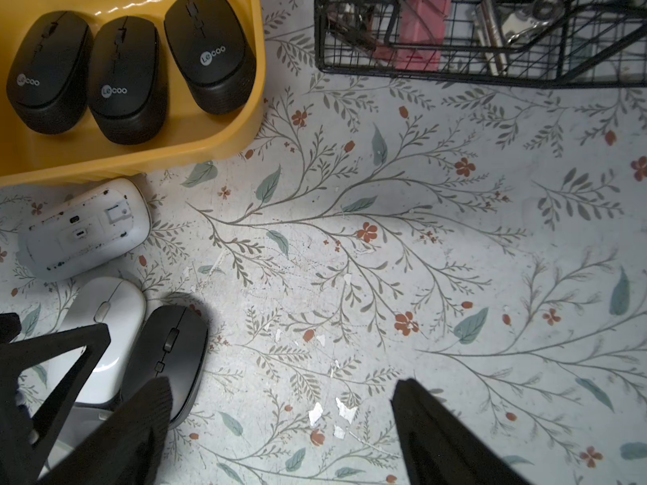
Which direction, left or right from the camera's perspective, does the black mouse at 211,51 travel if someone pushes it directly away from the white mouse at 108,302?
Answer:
Right
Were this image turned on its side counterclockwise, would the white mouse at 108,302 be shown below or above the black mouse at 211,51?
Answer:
Below
